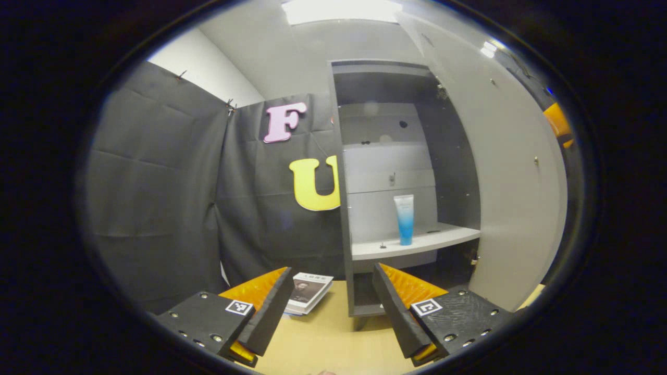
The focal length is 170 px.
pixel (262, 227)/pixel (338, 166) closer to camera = pixel (338, 166)
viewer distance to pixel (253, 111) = 1019 mm
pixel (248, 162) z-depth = 953 mm
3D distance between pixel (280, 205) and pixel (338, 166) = 637 mm
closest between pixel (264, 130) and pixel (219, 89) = pixel (264, 130)
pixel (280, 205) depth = 894 mm
